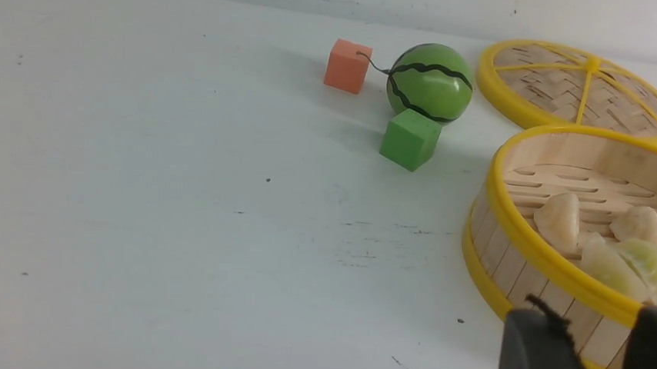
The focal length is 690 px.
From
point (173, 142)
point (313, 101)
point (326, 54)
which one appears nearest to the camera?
point (173, 142)

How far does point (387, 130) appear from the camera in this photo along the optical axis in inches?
23.04

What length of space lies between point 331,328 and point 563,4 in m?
0.593

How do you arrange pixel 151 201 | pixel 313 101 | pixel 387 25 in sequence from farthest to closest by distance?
pixel 387 25
pixel 313 101
pixel 151 201

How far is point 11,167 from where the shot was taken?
0.485 metres

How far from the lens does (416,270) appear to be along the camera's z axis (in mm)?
489

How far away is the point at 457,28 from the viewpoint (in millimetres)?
861

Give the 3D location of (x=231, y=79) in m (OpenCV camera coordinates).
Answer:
(-0.091, -0.099, 0.650)

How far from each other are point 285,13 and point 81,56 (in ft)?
0.861

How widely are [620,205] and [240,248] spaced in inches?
12.09

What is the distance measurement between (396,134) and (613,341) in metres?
0.241

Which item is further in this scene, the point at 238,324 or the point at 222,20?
the point at 222,20

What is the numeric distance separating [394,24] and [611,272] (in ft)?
1.575

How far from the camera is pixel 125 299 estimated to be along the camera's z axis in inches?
16.25

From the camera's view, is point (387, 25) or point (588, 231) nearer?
point (588, 231)

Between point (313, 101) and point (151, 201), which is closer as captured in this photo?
point (151, 201)

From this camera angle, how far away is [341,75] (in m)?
0.671

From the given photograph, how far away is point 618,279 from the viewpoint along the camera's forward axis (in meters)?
0.449

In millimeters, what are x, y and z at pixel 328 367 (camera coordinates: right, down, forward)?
(0, 107, 403)

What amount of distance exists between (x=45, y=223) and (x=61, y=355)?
0.359 ft

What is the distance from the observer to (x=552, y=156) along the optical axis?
1.888 feet

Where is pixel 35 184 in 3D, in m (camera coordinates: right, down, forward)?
(-0.202, 0.000, 0.477)

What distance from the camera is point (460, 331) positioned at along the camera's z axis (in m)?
0.449
